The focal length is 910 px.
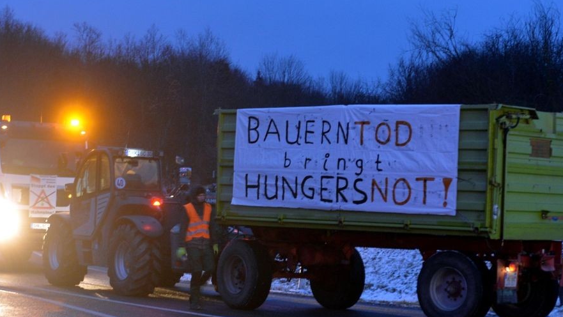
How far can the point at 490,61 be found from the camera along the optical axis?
1136 inches

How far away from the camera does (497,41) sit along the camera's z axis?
1165 inches

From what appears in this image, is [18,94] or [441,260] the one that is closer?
[441,260]

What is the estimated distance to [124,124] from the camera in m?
63.9

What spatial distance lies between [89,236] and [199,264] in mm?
3798

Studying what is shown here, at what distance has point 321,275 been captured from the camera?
1437 cm

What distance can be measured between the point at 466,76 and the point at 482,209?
1812 centimetres

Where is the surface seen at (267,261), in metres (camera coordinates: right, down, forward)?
(-0.21, 1.53, 13.67)

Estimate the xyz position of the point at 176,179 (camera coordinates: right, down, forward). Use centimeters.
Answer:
(-209, 41, 1815)

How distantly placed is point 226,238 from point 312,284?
156cm

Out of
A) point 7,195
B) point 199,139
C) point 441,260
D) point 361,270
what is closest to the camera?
point 441,260

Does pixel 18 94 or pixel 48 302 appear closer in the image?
pixel 48 302

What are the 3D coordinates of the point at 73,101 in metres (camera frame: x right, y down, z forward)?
(-15.44, -4.24, 67.77)

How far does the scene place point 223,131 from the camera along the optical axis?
556 inches

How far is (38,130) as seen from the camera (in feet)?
68.6

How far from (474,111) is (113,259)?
7.21 meters

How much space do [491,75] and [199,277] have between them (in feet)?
56.9

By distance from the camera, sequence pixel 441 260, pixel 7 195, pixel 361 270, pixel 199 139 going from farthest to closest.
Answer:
pixel 199 139
pixel 7 195
pixel 361 270
pixel 441 260

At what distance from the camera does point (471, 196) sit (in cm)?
1145

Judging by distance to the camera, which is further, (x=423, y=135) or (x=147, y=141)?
(x=147, y=141)

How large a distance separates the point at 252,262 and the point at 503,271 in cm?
383

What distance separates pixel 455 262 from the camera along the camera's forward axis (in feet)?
38.0

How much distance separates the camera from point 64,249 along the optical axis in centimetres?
1728
